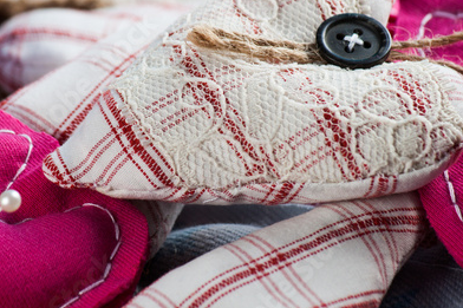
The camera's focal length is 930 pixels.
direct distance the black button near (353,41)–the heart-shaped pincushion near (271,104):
0.025 metres
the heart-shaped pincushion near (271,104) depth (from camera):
0.178 metres
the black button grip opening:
0.015 metres
